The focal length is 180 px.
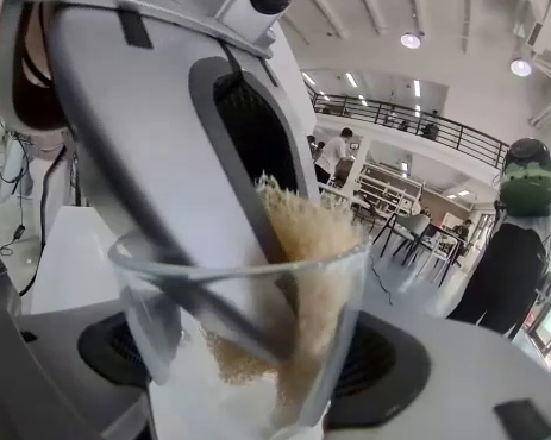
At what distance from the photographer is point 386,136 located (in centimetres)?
483.4

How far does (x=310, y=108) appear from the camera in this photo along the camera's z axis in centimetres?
388.8

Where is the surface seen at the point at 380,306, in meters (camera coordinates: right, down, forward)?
(0.866, 0.708, 1.355)

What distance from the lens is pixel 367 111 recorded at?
544.4 centimetres

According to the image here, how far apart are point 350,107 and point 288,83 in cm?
391.0

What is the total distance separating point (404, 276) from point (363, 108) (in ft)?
19.34

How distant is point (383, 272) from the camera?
6.460 feet

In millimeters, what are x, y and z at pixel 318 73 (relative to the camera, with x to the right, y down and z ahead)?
(1997, -5989, 6100)

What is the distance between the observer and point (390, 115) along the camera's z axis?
198.77 inches

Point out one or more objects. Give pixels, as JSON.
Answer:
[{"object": "clear glass cup", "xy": [175, 351]}]

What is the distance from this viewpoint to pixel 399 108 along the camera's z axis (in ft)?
15.82

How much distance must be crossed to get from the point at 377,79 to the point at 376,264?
6978 millimetres

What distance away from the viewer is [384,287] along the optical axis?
65.67 inches

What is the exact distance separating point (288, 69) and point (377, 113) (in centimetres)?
389.0

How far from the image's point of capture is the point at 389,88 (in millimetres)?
5310
